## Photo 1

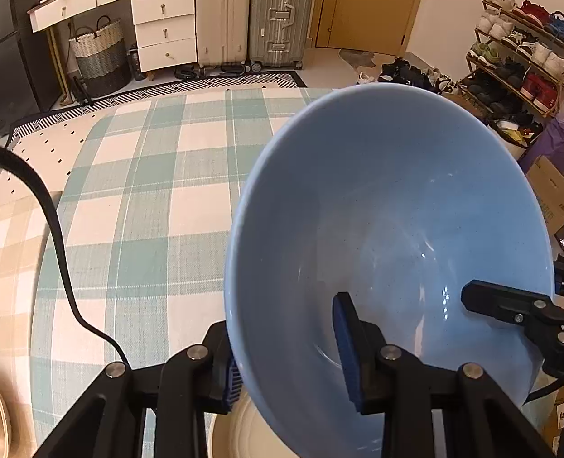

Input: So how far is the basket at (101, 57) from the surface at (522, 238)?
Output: 89.3 inches or so.
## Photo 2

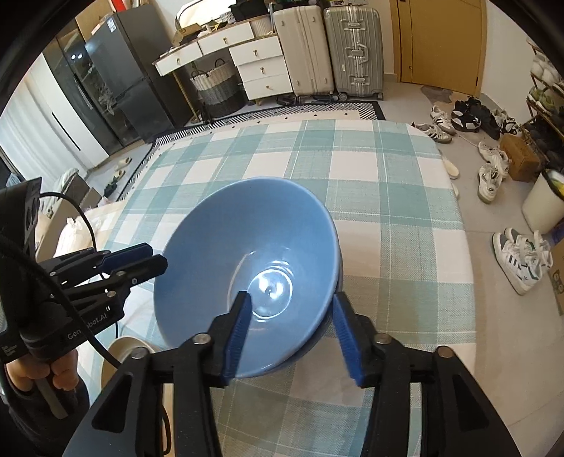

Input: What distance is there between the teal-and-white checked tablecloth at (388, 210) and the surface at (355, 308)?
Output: Looks like 6.0 inches.
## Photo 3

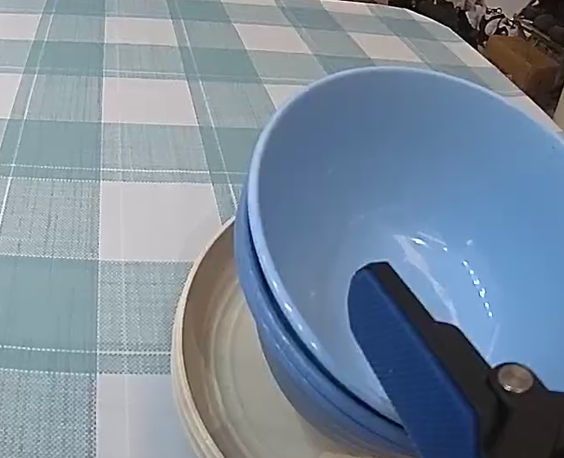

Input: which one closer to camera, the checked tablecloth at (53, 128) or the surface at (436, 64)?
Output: The checked tablecloth at (53, 128) is the nearer one.
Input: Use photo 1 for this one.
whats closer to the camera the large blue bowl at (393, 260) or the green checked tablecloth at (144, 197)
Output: The large blue bowl is closest.
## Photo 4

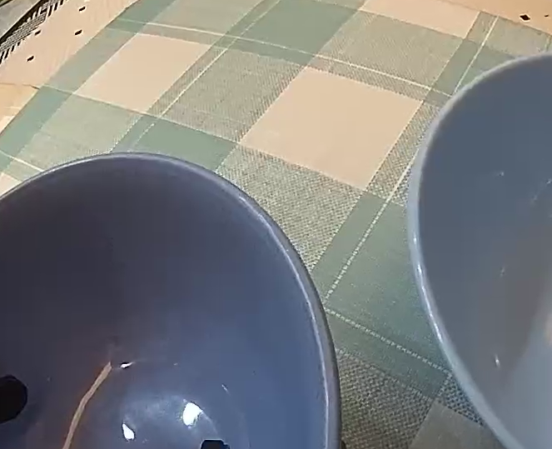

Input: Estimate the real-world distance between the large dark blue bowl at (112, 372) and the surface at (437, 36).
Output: That's roughly 11.5 inches.
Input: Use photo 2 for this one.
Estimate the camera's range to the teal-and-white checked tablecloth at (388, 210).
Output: The depth is 11.6 inches.
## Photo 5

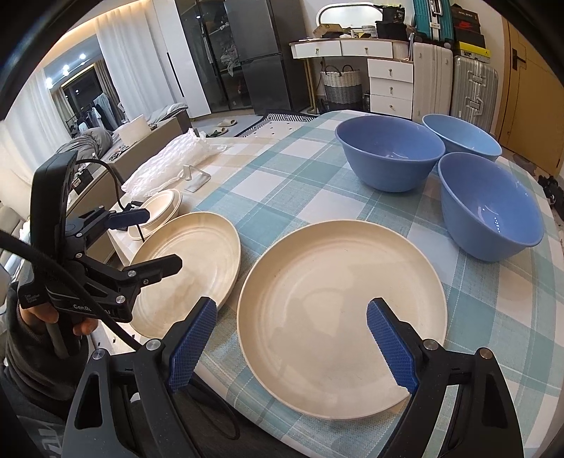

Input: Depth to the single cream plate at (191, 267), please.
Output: 11.9 inches, roughly.
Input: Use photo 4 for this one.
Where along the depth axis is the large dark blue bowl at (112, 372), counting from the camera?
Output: Approximately 7.4 inches.
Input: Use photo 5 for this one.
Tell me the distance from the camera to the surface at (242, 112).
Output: It's roughly 94.8 inches from the lens.
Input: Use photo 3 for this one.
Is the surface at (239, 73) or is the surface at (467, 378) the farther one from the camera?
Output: The surface at (239, 73) is the farther one.
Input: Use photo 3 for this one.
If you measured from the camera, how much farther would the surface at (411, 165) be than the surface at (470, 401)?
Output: by 8.6 inches
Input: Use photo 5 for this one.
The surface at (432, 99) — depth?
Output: 44.6 inches.
